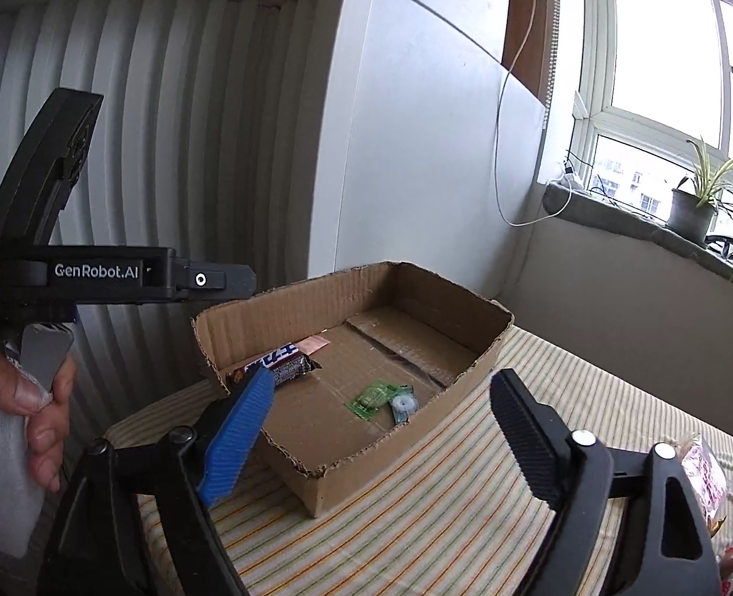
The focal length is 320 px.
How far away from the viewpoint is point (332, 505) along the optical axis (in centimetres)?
16.8

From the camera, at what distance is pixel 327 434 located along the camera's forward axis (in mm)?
222

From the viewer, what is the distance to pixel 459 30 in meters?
0.304

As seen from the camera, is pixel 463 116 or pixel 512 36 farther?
pixel 512 36

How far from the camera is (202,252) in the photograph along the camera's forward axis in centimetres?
35.7

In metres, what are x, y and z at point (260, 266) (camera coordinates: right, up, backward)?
(-0.134, 0.039, -0.389)

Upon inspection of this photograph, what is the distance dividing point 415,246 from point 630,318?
592mm

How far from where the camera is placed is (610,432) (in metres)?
0.233

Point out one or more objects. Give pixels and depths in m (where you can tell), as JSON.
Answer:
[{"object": "open cardboard box", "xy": [356, 287], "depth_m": 0.361}, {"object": "pink packet", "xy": [311, 345]}, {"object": "potted plant", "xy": [693, 215]}, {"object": "cloth", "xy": [429, 502], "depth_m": 0.181}]

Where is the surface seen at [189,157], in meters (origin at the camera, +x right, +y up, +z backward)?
(-0.198, 0.153, -0.293)

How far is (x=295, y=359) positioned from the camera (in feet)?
0.844

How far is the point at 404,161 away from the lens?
0.349 metres

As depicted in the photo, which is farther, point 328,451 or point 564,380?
point 564,380

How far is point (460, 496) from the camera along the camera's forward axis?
0.606 feet

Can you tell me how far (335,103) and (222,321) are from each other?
20.9cm

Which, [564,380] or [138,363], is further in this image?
[138,363]

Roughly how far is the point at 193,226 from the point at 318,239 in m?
0.166

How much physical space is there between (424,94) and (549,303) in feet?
2.082
